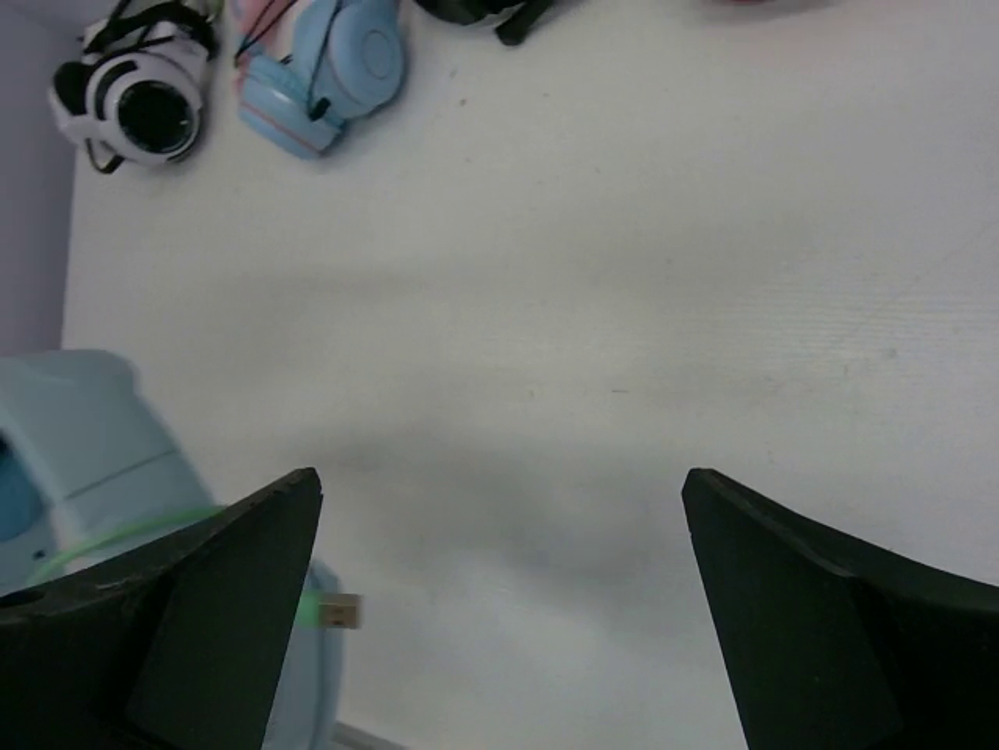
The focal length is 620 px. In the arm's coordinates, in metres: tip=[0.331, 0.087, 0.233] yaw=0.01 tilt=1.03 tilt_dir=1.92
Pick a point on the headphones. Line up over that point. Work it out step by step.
Headphones: at (341, 71)
Spot straight below the gripper: (707, 452)
Offset right in the image ≈ -0.228 m
Offset up in the image ≈ 0.274 m
Image right, in the arm's axes = (cos(yaw), sin(yaw)) = (cos(0.01), sin(0.01)) = (1.000, 0.010)
Image up, in the arm's axes = (-sin(yaw), cos(yaw)) = (-0.010, 1.000)
Move = offset right × image right + offset up × image up = -0.228 × (1.000, 0.010) + 0.274 × (-0.010, 1.000) = (-0.231, 0.272) m
Goal = tip + move = (0.331, 0.087) + (-0.231, 0.272) = (0.100, 0.359) m
Length of the move = √((-0.231)² + 0.272²) = 0.357 m
Lined up already (within 0.02 m)? 0.357 ≥ 0.02, so no
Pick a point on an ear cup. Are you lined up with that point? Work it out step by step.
Ear cup: at (272, 100)
Spot straight below the gripper: (707, 452)
Offset right in the image ≈ -0.289 m
Offset up in the image ≈ 0.265 m
Image right, in the arm's axes = (cos(yaw), sin(yaw)) = (cos(0.01), sin(0.01)) = (1.000, 0.010)
Image up, in the arm's axes = (-sin(yaw), cos(yaw)) = (-0.010, 1.000)
Move = offset right × image right + offset up × image up = -0.289 × (1.000, 0.010) + 0.265 × (-0.010, 1.000) = (-0.292, 0.262) m
Goal = tip + move = (0.331, 0.087) + (-0.292, 0.262) = (0.039, 0.349) m
Length of the move = √((-0.292)² + 0.262²) = 0.392 m
Lined up (within 0.02 m)? 0.392 ≥ 0.02, so no
